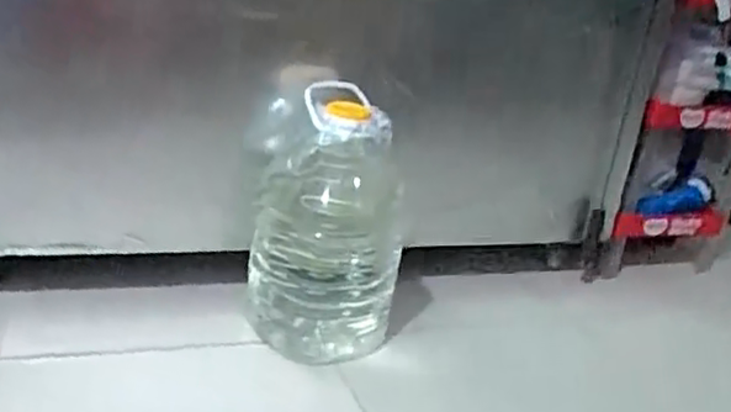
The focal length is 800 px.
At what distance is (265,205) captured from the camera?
1545 mm

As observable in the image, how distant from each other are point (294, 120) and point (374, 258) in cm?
30.4

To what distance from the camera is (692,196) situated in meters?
2.145

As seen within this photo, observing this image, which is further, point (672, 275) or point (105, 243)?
point (672, 275)

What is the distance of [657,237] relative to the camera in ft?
7.227

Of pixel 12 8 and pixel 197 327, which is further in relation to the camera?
pixel 197 327

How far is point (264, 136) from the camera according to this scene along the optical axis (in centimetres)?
158.0

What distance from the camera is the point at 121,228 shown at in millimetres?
1569

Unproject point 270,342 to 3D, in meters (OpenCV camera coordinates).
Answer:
(-0.182, 0.261, 1.527)

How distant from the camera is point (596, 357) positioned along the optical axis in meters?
2.013

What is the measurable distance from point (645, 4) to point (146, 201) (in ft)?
3.775

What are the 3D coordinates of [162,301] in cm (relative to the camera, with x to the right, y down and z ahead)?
(-41.9, 19.7, 162.6)

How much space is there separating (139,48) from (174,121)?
0.512ft

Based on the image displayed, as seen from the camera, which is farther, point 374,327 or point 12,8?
point 374,327

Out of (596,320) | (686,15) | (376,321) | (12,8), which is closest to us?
(12,8)

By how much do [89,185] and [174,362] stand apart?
0.393 metres

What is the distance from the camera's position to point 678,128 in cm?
204.1

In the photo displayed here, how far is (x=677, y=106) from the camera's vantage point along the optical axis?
1999 mm

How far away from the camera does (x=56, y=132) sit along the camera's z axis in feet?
5.012

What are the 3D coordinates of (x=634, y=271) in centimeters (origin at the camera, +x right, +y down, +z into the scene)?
(72.2, 17.7, 219.3)

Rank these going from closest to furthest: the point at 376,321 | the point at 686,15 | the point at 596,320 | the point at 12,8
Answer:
the point at 12,8, the point at 376,321, the point at 686,15, the point at 596,320

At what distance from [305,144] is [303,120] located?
5.4cm

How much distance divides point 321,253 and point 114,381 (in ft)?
1.675
